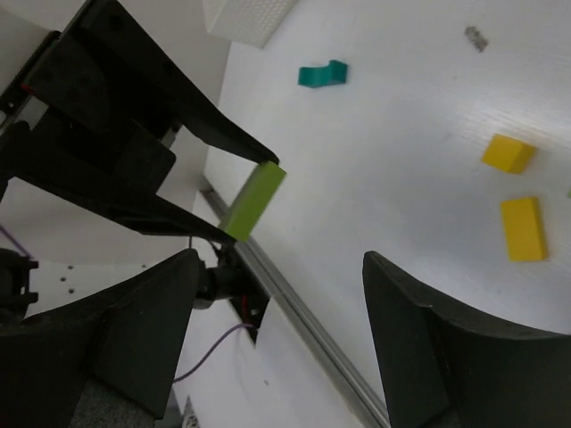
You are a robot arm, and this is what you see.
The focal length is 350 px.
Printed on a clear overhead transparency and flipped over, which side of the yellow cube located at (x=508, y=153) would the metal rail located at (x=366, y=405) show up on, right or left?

right

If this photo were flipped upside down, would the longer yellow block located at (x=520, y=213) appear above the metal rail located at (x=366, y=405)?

no

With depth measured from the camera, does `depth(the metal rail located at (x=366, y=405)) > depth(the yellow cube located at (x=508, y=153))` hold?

yes

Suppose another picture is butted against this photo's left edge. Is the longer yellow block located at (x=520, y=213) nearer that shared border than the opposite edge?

no

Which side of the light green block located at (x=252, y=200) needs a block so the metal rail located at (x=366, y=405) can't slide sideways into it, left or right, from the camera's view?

right

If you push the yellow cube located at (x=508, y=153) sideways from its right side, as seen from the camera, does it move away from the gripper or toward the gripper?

toward the gripper

